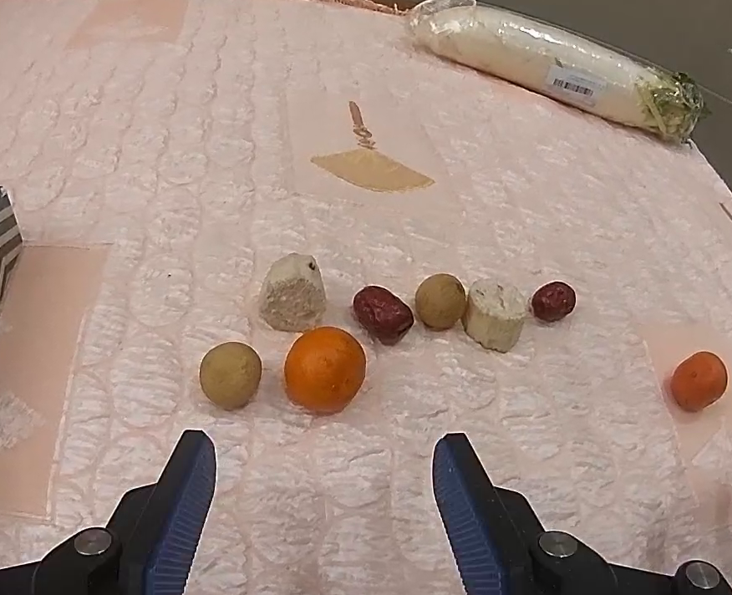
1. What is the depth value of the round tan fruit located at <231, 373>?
18.3 cm
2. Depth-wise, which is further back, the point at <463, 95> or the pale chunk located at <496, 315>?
The point at <463, 95>
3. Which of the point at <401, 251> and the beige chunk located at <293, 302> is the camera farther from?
The point at <401, 251>
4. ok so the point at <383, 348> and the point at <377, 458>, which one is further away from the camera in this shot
The point at <383, 348>
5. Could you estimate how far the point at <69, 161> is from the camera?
26.1 cm
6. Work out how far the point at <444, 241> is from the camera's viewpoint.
28.6 cm
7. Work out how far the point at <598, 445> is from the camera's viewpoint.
22.2 cm
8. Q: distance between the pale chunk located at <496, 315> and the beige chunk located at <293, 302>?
9.3 cm
